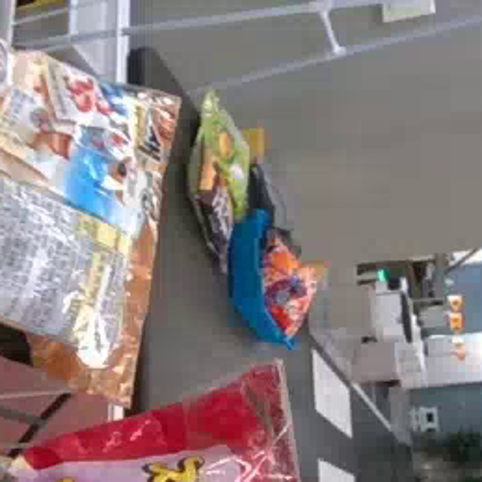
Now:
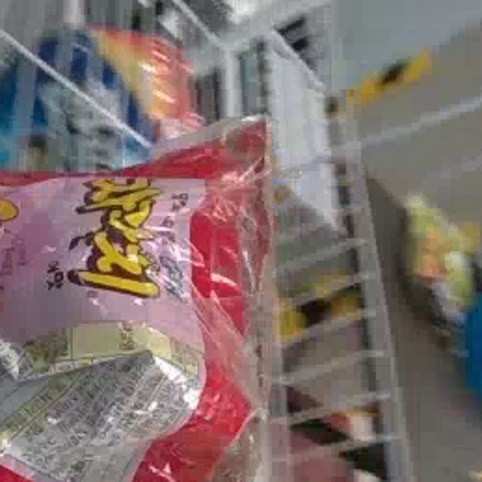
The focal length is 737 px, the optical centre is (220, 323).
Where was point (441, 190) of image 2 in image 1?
[238, 90]
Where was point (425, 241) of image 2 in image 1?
[210, 150]
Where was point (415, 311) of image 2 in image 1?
[192, 229]
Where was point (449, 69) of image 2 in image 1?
out of view
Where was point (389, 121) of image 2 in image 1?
out of view
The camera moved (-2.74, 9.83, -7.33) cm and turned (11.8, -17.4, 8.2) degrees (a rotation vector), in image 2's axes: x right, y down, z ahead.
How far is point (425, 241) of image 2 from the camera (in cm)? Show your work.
Same point in image 1: (210, 150)
Lens distortion: small
With the camera's turn undone = (210, 150) rotated by (-11.8, 17.4, -8.2) degrees = (423, 289)
Disparity in y = 289 - 241 = 48 px
Pixels from centre = 289 - 323 = -34 px
Depth = (focal length * move down - pixels from centre * move ahead) / disparity = (737 * 9.83 - (-34) * (-7.33)) / 48 = (7244.71 - 249.22) / 48 = 6995.49 / 48 = 145.7 cm
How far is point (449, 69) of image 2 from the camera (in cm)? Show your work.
Same point in image 1: out of view, so can't triangulate
Depth: about 203.9 cm
